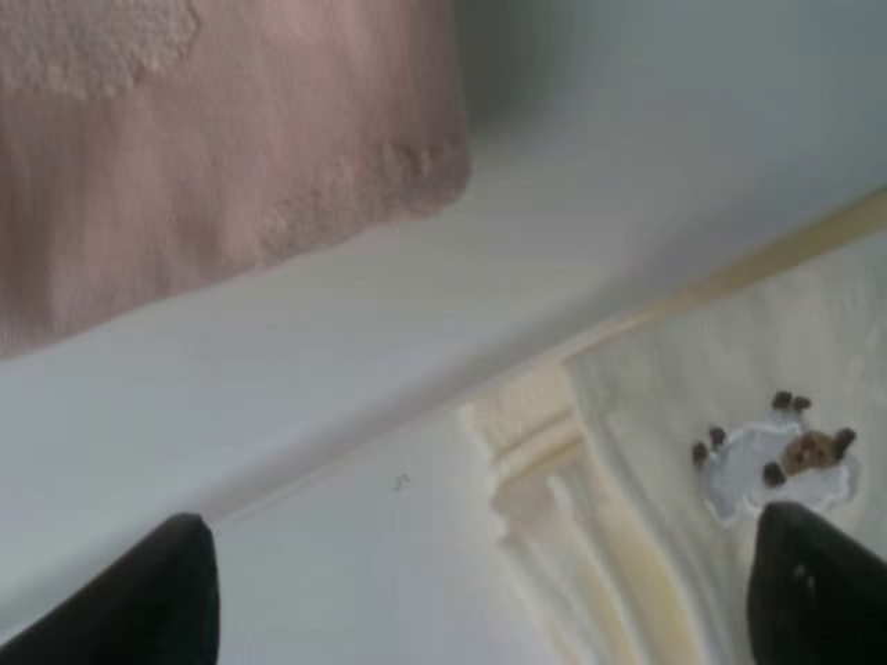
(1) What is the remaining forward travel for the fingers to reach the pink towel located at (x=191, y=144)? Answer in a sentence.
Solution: Only counting the approach direction, the pink towel located at (x=191, y=144) is forward of the fingertip plane by 3.0cm.
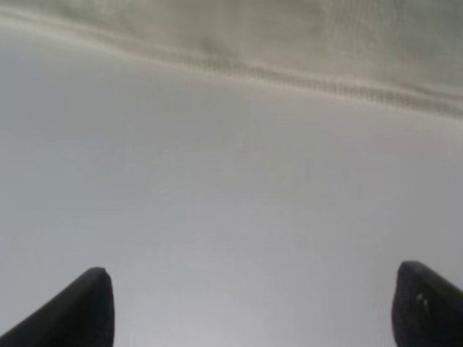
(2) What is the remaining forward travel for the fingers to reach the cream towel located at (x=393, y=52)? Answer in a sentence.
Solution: Only counting the approach direction, the cream towel located at (x=393, y=52) is forward of the fingertip plane by 5.9cm.
